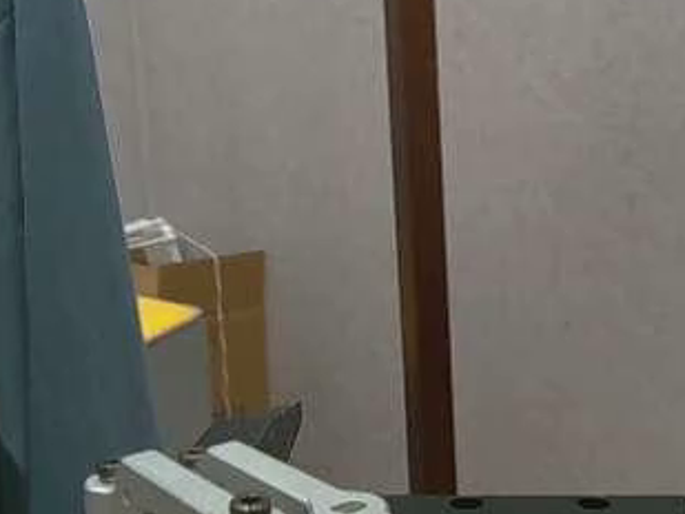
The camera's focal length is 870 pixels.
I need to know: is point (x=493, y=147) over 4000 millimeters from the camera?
No
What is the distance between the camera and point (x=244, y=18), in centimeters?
223.4 centimeters
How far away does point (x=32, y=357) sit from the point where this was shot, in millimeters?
509 millimeters
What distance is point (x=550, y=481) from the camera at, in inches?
66.6 inches
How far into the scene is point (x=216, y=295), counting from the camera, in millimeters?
2242 millimeters
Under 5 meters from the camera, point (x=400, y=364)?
Yes
